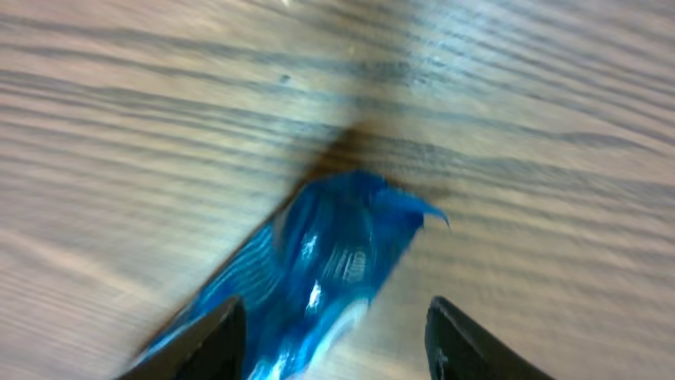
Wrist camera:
How far apart sideways are the gripper tips and the blue packet seen at (308, 270), and in what direction?
-> 0.4 in to the left.
what's the forward distance to the blue packet seen at (308, 270) from the fingertips along the tool axis
1. 3.4 in
2. 1.9 in
3. 1.1 in
4. 0.6 in
-> 3
